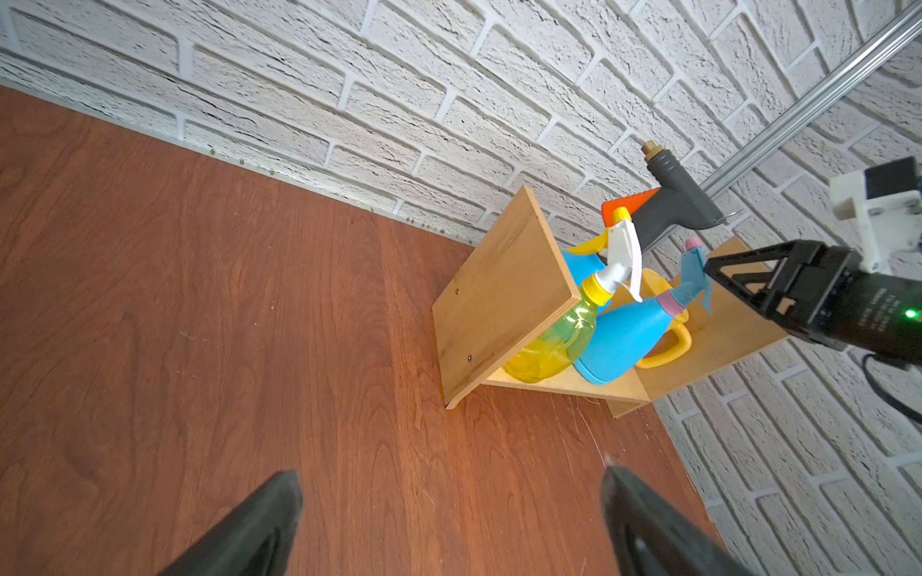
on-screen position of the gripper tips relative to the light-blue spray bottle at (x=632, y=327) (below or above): below
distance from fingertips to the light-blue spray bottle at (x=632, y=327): 396 mm
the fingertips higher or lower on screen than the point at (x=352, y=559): higher
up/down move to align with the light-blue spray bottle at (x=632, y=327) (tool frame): down: 133 mm
